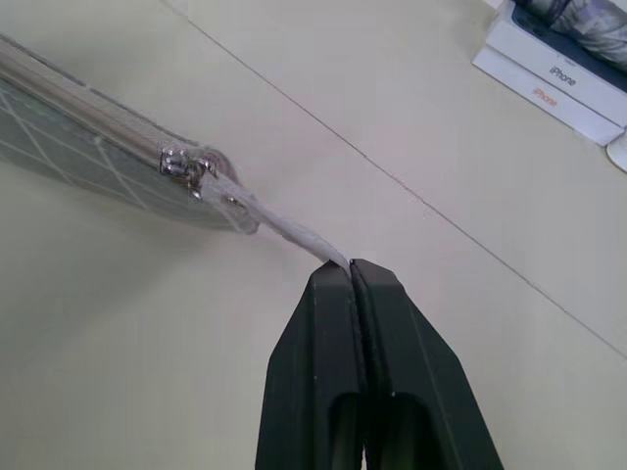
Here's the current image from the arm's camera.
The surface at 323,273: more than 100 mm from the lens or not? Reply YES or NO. NO
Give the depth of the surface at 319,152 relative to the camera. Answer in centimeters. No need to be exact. About 30 cm
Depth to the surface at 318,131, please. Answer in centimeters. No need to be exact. About 31 cm
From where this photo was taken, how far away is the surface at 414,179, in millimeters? About 310 mm
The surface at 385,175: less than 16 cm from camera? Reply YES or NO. NO
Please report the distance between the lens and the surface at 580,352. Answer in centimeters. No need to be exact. About 27 cm
